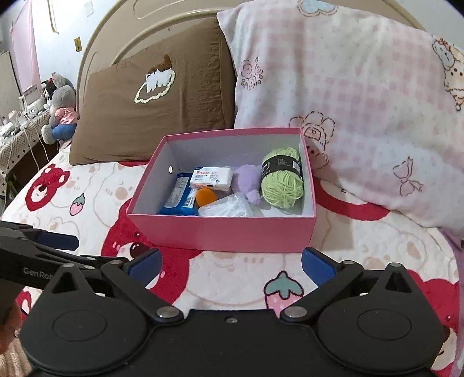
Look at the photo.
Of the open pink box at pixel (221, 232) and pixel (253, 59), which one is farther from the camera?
It would be pixel (253, 59).
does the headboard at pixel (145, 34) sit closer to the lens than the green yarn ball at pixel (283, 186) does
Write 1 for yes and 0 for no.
0
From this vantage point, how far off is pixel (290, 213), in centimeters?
Roughly 38.4 centimeters from the viewpoint.
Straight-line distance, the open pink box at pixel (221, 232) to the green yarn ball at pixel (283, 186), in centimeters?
Estimated: 13.0 centimeters.
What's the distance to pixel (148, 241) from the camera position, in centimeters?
Its depth is about 39.3 centimeters.
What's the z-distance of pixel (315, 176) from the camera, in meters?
About 0.424 meters.
